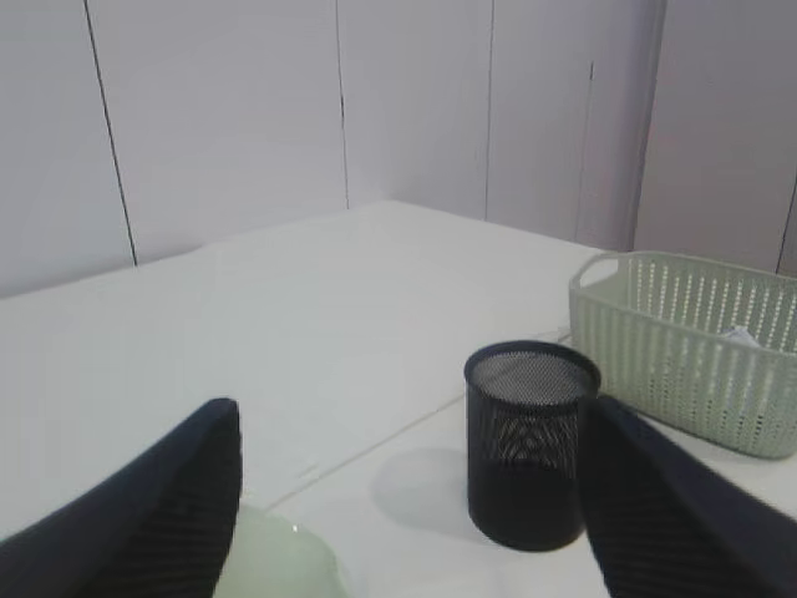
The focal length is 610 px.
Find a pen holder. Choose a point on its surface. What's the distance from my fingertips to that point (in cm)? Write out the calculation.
Where the fingertips would meet: pixel (411, 439), depth ≈ 12.0 cm
Pen holder: pixel (529, 441), depth ≈ 35.4 cm
Forward = object depth − fingertip depth = 35.4 − 12.0 = 23.4 cm
Right of the fingertips ≈ 7.3 cm
Down from the fingertips ≈ 6.2 cm
Straight-line distance = √(forward² + right² + down²) = √(23.4² + 7.3² + 6.2²) = 25.3 cm
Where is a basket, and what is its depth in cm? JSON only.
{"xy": [691, 343], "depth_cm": 44.7}
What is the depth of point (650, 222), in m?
1.82
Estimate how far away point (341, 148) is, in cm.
108.9
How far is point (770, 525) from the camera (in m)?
0.07
